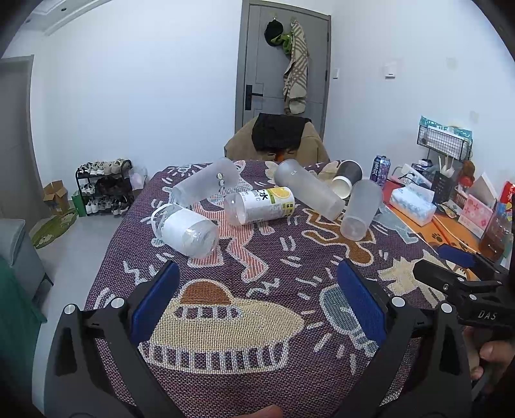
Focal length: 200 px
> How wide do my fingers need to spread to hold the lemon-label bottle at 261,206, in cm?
6.0 cm
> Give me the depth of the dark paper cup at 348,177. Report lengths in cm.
50.4 cm
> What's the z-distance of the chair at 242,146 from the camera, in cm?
111.9 cm
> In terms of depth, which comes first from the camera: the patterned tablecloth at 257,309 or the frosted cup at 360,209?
The patterned tablecloth
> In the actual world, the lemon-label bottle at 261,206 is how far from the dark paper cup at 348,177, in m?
0.293 m
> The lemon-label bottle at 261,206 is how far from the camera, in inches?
14.3 in
